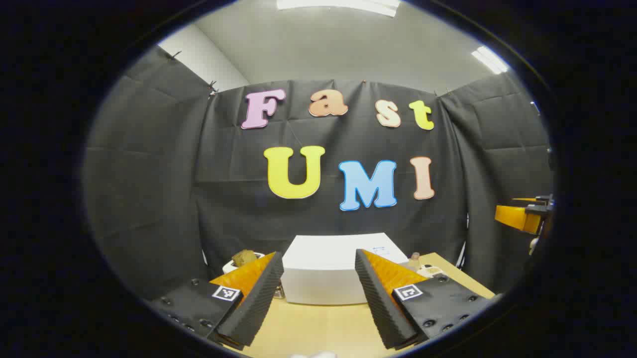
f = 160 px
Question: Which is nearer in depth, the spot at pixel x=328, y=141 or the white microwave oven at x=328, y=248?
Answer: the white microwave oven at x=328, y=248

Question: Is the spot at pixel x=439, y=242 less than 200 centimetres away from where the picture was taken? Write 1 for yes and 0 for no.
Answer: 1

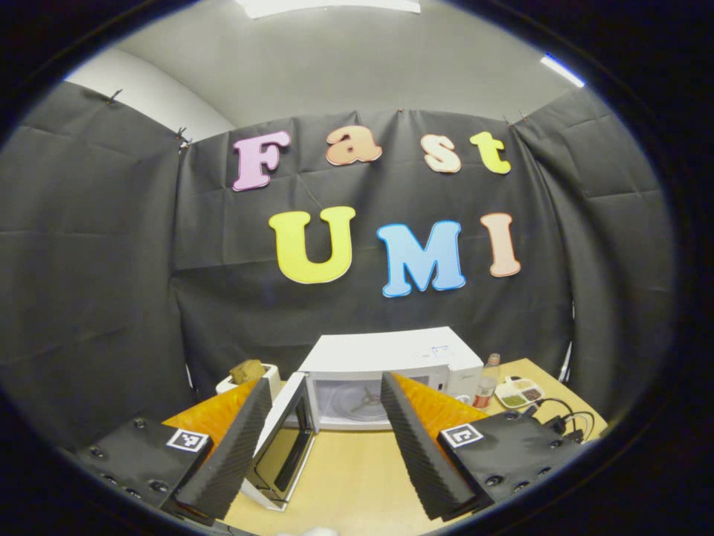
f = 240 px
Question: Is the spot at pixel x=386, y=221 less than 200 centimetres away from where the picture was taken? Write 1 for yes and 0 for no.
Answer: 1

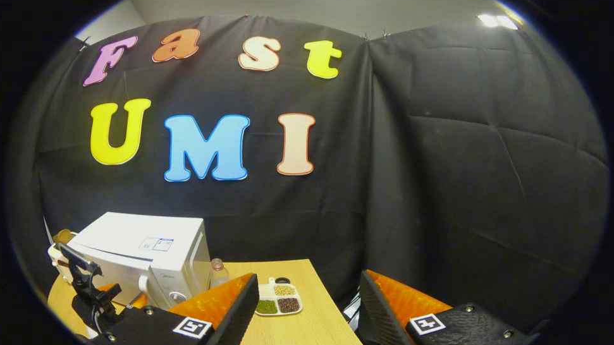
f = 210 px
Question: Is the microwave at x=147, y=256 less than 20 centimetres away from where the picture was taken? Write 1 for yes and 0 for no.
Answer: 0

